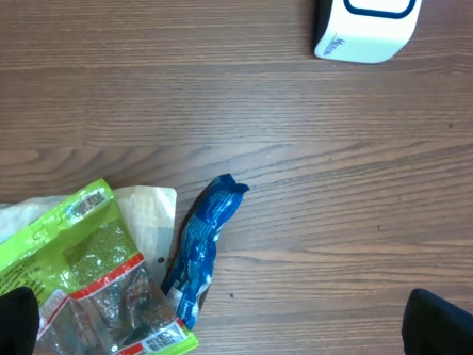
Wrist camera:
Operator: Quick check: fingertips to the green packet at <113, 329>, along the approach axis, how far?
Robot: Around 156mm.
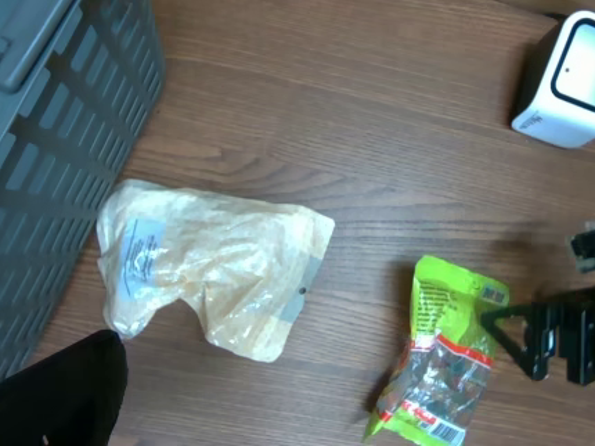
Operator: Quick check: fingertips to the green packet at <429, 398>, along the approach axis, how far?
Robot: Around 227mm.
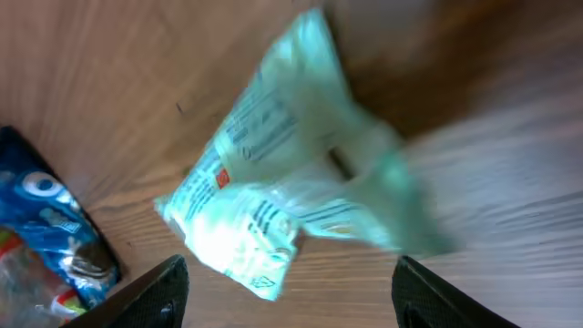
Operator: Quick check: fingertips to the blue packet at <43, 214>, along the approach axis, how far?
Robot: Around 136mm.
